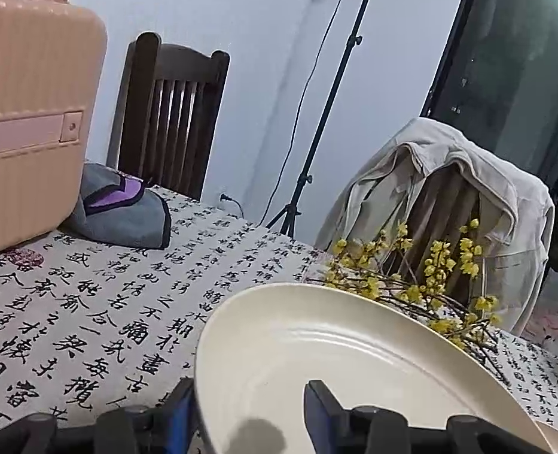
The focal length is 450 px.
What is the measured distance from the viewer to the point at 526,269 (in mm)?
1127

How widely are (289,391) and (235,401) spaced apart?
0.031 metres

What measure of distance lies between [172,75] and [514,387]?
0.827 metres

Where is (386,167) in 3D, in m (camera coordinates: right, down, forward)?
(0.287, -0.163, 1.177)

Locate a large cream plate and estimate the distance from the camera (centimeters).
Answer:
(319, 360), 21.3 centimeters

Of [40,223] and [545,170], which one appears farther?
[545,170]

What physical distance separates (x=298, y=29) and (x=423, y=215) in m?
0.947

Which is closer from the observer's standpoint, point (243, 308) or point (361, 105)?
point (243, 308)

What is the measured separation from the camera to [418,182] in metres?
1.175

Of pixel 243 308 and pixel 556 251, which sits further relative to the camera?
pixel 556 251

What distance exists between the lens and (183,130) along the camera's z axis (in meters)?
1.033

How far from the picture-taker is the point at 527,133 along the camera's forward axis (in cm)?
183.2

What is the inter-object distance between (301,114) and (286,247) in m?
1.210

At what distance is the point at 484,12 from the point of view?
172.4 cm

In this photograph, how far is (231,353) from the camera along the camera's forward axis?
0.180 m

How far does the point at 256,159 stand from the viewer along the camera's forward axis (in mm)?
1850

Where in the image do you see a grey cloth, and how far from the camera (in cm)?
[128,211], 52.8 cm

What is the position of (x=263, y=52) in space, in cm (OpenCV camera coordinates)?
(-4.7, -59.1, 143.4)

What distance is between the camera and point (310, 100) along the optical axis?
1721 millimetres
